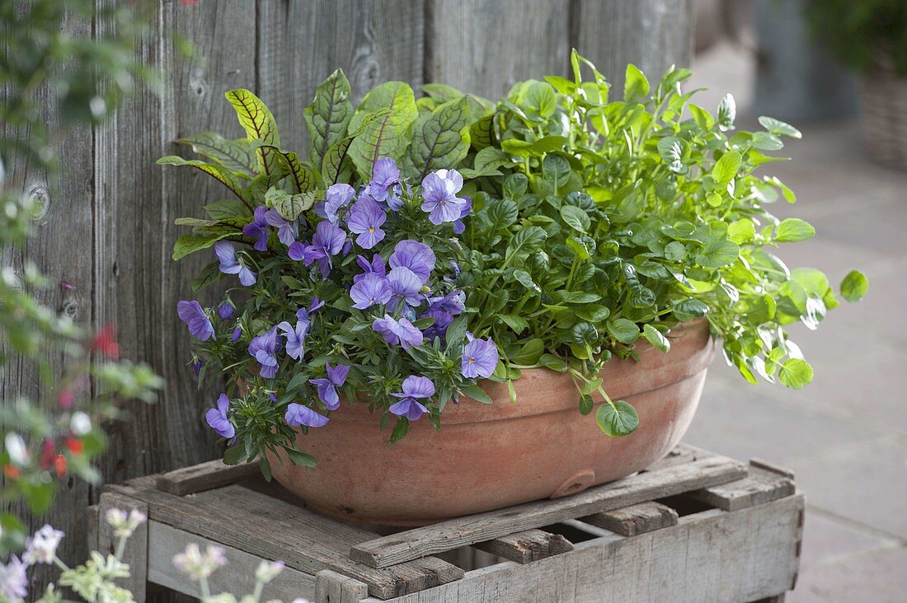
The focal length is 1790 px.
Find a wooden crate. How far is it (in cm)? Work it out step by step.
Location: (492, 549)
Edges: (96, 538), (797, 538)
Apparent size = 797 - 96 = 701 px
Actual size ~ 54.8 cm
Depth = focal length * actual size / apparent size = 1790 * 54.8 / 701 = 139.9 cm
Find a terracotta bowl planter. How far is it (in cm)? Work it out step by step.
Location: (500, 444)
Edges: (293, 492), (699, 394)
Apparent size = sqrt((699 - 293)**2 + (492 - 394)**2) = 418 px
Actual size ~ 31.6 cm
Depth = focal length * actual size / apparent size = 1790 * 31.6 / 418 = 135.3 cm
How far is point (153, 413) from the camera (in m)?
1.509
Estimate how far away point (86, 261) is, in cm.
144.1
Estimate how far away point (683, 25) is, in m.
1.834
